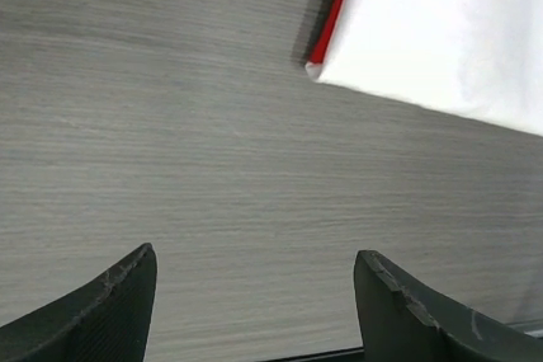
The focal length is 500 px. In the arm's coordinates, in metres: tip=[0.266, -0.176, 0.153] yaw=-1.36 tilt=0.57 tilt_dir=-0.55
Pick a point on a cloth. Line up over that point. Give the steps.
Cloth: pixel (492, 4)
Where the gripper would land: (153, 116)
Error right in the picture ≈ 0.209 m
Error up in the picture ≈ 0.049 m
Picture right, in the arm's axes = (cos(yaw), sin(yaw)) = (cos(-1.36), sin(-1.36)) = (0.209, -0.978)
Picture up, in the arm's axes = (-sin(yaw), cos(yaw)) = (0.978, 0.209)
Move = error right · picture right + error up · picture up = 0.209 · (0.209, -0.978) + 0.049 · (0.978, 0.209) = (0.092, -0.194) m
Target = tip + move = (0.266, -0.176) + (0.092, -0.194) = (0.358, -0.370) m
Distance to move = √(0.092² + (-0.194)²) = 0.215 m
Lined up before the move (within 0.02 m)? 0.215 ≥ 0.02, so no
